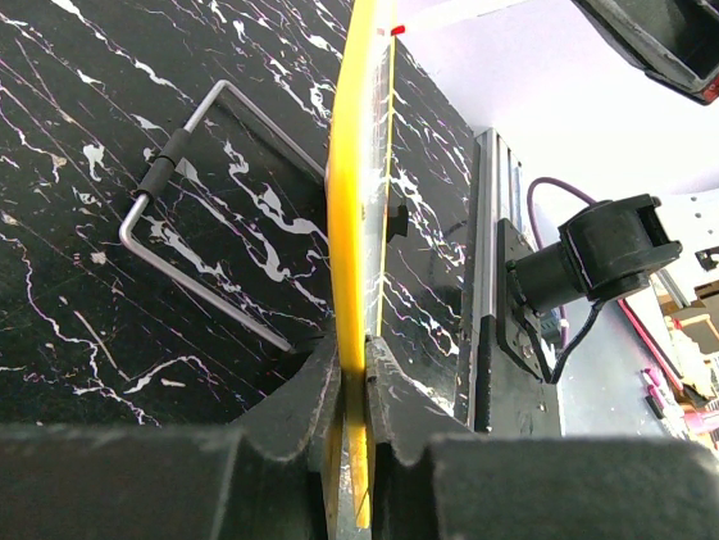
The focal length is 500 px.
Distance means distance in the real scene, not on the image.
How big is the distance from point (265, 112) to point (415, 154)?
198 millimetres

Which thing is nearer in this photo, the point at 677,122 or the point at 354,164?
the point at 354,164

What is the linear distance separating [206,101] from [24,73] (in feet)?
0.335

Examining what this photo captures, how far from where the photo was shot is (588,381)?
23.82 inches

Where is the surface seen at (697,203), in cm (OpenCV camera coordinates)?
(31.0, -6.1, 45.5)

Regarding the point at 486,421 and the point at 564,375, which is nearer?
the point at 486,421

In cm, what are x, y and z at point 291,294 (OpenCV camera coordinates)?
(-4.1, 1.5, 29.9)

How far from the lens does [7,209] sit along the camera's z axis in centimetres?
20.0

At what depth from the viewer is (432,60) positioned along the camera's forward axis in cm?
68.9

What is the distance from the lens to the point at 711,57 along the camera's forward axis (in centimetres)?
22.2

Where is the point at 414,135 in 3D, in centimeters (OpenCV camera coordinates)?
(5.8, -14.2, 53.0)

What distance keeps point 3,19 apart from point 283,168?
0.166 metres

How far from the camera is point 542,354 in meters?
0.508

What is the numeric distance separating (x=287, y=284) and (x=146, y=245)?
0.087 m

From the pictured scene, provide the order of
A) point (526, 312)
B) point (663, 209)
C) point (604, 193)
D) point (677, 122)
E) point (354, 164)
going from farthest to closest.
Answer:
point (604, 193)
point (677, 122)
point (526, 312)
point (663, 209)
point (354, 164)

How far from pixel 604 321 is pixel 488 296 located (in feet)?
1.206

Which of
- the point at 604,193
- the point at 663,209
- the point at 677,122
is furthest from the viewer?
the point at 604,193

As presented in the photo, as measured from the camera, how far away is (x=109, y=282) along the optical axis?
218 mm

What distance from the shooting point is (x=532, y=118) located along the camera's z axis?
731 millimetres

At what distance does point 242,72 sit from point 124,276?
0.195 m

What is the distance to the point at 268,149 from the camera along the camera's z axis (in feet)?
1.119

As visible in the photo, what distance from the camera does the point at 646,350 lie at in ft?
2.885

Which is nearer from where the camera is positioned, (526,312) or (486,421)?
(486,421)
